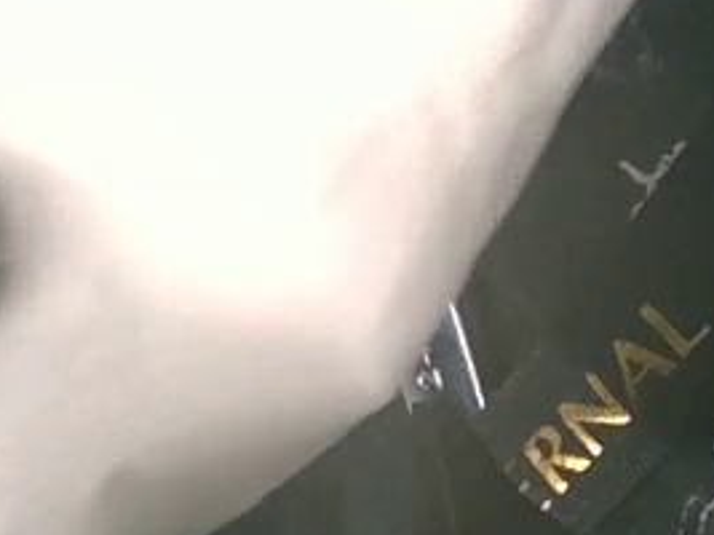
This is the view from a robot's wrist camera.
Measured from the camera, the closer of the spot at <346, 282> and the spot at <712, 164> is the spot at <346, 282>.
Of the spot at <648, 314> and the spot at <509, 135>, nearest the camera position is the spot at <509, 135>.
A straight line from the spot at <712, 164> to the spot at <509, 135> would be 4.7 centimetres long.
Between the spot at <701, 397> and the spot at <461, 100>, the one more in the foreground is the spot at <461, 100>.
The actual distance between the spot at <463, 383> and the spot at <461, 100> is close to 9.0 centimetres.
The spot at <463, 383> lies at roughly 19.4 centimetres from the camera.
